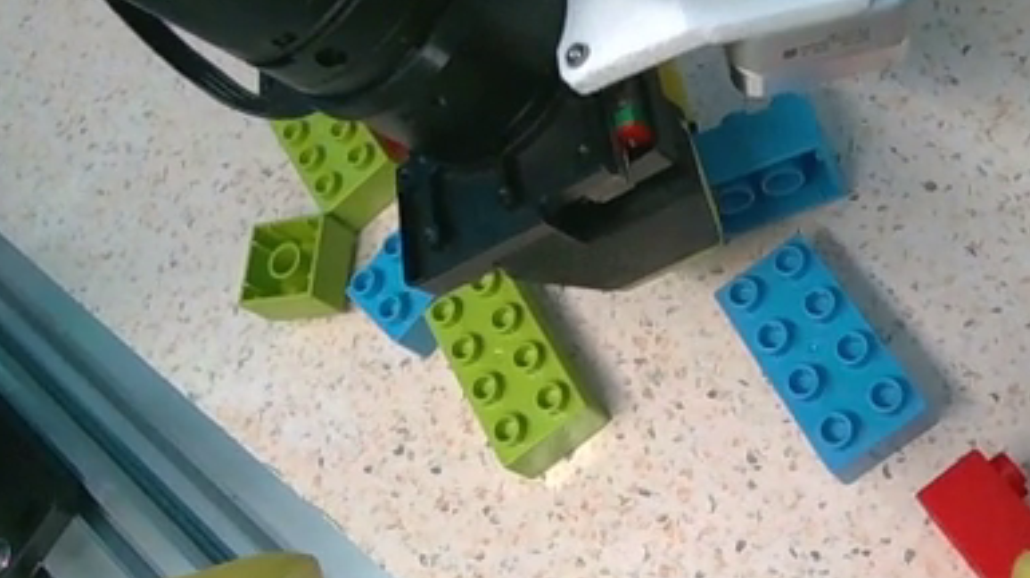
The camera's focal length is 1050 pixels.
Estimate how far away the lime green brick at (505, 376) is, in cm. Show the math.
Real span ≈ 3.1 cm
Endpoints: (468, 401), (553, 345)
Apparent span = √((553 - 468)² + (401 - 345)²) = 102 px
Depth = focal length · real span / apparent span = 1050 · 3.1 / 102 = 31.9 cm
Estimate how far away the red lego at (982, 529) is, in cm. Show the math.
Real span ≈ 2.0 cm
Endpoints: (959, 549), (1025, 494)
Apparent span = √((1025 - 959)² + (549 - 494)²) = 86 px
Depth = focal length · real span / apparent span = 1050 · 2.0 / 86 = 24.4 cm
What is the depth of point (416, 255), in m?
0.25
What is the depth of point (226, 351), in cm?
39.4
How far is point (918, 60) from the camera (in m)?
0.34
